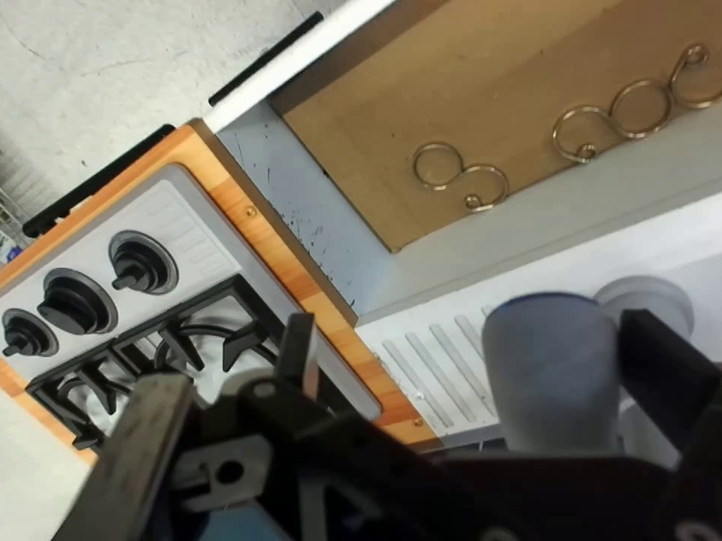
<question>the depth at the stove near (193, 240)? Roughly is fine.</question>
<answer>It's about 35 cm away.</answer>
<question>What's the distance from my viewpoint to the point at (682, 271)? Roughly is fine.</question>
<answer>Somewhere near 26 cm.</answer>
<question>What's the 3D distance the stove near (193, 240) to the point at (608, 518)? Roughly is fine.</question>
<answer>It's about 31 cm.</answer>
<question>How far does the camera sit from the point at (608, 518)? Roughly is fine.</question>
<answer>8 cm or so.</answer>
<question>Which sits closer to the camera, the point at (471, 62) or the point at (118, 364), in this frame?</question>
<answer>It looks like the point at (471, 62) is nearer.</answer>
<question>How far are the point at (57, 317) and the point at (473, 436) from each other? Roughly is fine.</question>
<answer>Approximately 31 cm.</answer>
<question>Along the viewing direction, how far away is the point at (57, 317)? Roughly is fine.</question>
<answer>I'd say 40 cm.</answer>
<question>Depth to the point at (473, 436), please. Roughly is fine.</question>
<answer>It's 38 cm away.</answer>
